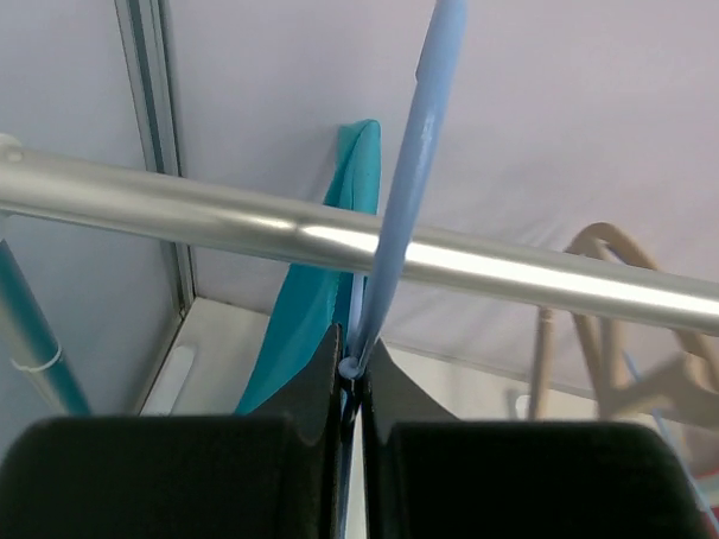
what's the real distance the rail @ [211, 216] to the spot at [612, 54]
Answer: 0.357m.
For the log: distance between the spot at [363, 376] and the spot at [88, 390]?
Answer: 0.477m.
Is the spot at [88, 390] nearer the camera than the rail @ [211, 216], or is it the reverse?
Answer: The rail @ [211, 216].
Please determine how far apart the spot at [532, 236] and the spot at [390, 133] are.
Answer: 0.200m.
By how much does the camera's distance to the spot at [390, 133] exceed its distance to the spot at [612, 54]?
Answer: 0.081m.
